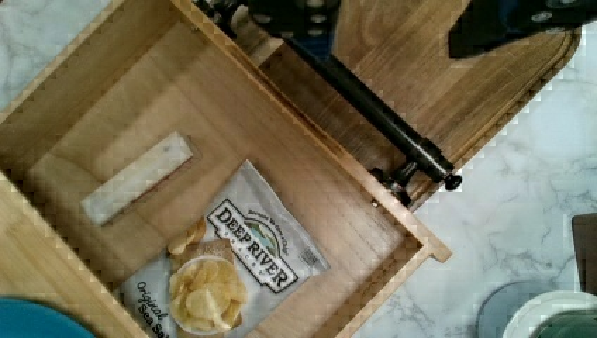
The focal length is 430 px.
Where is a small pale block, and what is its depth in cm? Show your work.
Position in the image: (137, 178)
Edges: (87, 216), (186, 141)
Size in the image = √((186 − 87)² + (216 − 141)²) = 124 px
Actual size ≈ 11.9 cm
Distance from the camera = focal length × actual size ÷ size in the image = 430 × 11.9 ÷ 124 = 41.3 cm
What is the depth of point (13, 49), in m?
0.496
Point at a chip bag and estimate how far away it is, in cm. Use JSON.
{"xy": [240, 268], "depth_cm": 40.3}
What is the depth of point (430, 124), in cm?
44.9
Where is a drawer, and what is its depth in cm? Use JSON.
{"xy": [233, 133], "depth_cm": 45.4}
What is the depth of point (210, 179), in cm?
45.2
